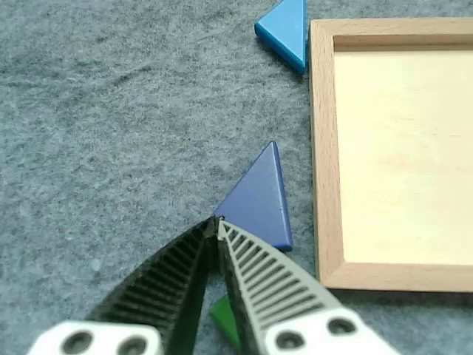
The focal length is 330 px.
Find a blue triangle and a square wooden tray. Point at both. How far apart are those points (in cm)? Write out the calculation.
Blue triangle: at (281, 29), depth ~ 15.8 cm
Square wooden tray: at (392, 79), depth ~ 15.4 cm
Offset across the image ~ 5.6 cm
Depth offset = 15.8 - 15.4 = 0.4 cm
Straight-line distance = sqrt(offset across the image**2 + depth offset**2) = sqrt(5.6**2 + 0.4**2) = 5.6 cm
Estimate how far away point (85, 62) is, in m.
0.169
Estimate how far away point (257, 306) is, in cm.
8.4
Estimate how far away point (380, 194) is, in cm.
14.2
